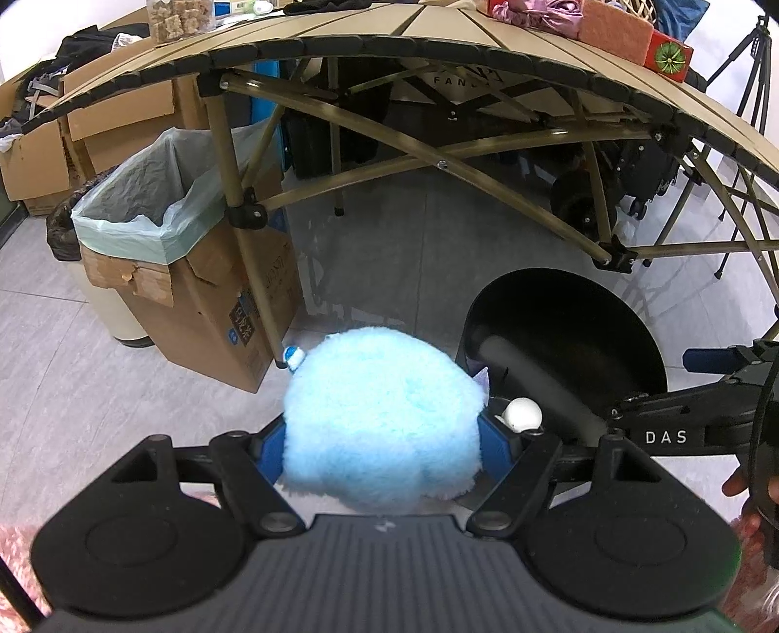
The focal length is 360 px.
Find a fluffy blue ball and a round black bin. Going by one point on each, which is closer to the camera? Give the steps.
Fluffy blue ball: at (380, 412), depth ≈ 12.1 cm
Round black bin: at (555, 339), depth ≈ 40.9 cm
Compare the depths: 12.1 < 40.9
Closer: fluffy blue ball
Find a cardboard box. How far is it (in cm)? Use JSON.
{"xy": [115, 128], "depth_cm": 61.3}
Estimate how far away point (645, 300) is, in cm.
71.6
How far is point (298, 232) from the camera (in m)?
0.801
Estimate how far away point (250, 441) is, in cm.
10.2
